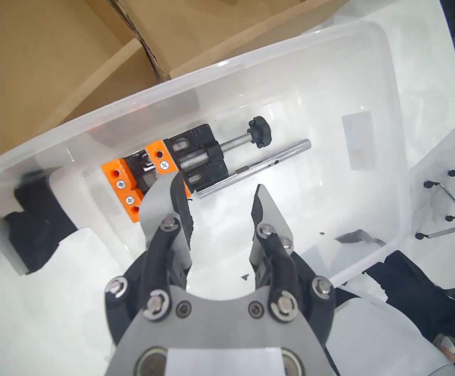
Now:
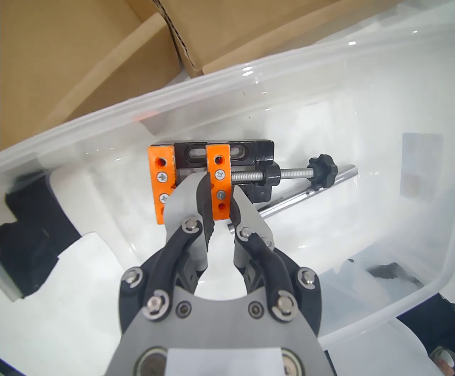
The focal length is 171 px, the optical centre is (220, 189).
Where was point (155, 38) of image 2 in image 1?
[134, 56]
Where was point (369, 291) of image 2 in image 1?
[338, 255]
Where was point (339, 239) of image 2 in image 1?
[312, 219]
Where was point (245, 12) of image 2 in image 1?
[207, 33]
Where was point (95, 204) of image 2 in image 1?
[87, 203]
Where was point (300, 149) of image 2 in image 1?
hidden
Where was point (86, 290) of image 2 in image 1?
[82, 290]
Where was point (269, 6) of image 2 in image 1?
[226, 26]
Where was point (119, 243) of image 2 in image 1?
[111, 239]
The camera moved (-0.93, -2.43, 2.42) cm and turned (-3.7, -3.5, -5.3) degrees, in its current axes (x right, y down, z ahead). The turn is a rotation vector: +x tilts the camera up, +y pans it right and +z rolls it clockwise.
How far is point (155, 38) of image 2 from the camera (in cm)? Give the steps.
Same point in image 1: (134, 56)
Lens distortion: too large to triangulate
Depth ≈ 8.3 cm
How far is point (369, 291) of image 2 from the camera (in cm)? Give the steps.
Same point in image 1: (338, 255)
Lens distortion: too large to triangulate
Depth ≈ 14.7 cm
